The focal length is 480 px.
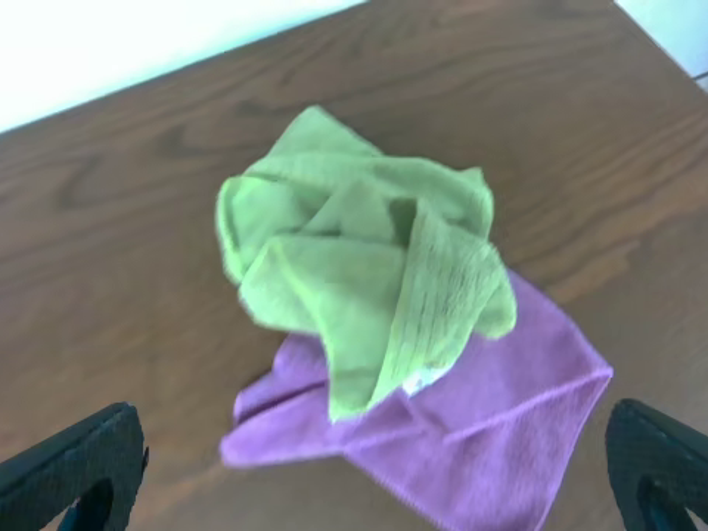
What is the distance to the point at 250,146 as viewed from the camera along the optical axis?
409 mm

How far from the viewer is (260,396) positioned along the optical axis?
0.314 metres

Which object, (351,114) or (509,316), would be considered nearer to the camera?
(509,316)

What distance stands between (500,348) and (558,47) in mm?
308

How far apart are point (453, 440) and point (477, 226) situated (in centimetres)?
15.3

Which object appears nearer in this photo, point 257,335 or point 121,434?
point 121,434

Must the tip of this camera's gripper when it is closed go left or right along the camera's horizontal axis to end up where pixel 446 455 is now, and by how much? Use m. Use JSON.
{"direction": "right", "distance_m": 0.057}

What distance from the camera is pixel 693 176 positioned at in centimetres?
39.0

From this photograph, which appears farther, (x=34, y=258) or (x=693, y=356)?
(x=34, y=258)

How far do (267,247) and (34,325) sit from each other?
190mm

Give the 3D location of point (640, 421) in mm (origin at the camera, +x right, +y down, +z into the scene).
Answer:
(50, 27, 81)

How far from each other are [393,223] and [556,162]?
0.183 m

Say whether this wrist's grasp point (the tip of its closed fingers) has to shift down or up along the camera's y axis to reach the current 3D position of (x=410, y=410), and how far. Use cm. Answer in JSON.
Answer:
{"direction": "down", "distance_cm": 5.8}

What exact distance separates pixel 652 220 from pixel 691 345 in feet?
0.335

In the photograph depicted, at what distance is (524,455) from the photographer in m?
0.306

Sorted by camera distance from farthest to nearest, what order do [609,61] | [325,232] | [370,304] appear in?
1. [609,61]
2. [325,232]
3. [370,304]

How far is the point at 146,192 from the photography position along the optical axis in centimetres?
39.4

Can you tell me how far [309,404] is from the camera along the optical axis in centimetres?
30.4

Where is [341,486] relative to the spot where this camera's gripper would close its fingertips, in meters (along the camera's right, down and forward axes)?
(-0.010, 0.108, 0.214)

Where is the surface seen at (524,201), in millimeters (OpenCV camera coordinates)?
(138, -52, 384)

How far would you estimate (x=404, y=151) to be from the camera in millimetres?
404

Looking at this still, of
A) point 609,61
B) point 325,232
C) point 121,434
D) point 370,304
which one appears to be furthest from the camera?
point 609,61

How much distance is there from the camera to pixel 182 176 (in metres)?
0.399

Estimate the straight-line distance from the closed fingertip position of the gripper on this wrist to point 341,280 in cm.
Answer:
19.4

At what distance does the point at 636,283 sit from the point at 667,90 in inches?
7.89

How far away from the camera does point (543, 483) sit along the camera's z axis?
0.301m

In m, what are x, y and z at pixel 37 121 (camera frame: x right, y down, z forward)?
(-0.278, -0.127, 0.425)
